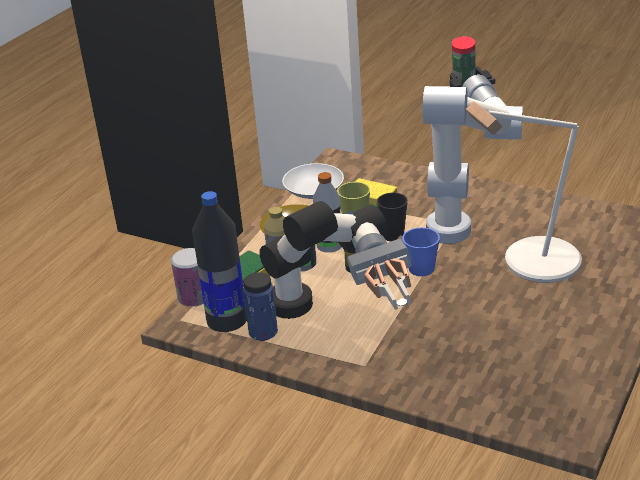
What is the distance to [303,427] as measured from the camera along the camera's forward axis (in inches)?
122.13

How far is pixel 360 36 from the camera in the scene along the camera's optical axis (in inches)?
212.90

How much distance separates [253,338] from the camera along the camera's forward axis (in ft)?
7.340

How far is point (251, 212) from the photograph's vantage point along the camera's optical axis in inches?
161.09

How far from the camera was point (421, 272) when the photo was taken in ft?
7.817

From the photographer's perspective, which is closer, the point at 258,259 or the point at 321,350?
the point at 321,350

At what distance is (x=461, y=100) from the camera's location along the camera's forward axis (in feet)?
7.308

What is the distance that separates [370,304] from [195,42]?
4.582 feet

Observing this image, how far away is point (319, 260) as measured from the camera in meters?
2.469

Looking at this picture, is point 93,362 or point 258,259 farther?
point 93,362

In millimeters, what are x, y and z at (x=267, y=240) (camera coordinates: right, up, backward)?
(-119, -1, -2447)

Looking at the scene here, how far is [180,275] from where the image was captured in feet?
7.570

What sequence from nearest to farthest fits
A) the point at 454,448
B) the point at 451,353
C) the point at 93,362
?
the point at 451,353 < the point at 454,448 < the point at 93,362

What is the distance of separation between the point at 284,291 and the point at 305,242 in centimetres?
22.6

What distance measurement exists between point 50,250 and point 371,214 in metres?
2.101

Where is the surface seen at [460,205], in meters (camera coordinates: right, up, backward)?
(0.322, 0.079, -2.470)

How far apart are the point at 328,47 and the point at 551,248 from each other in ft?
5.198
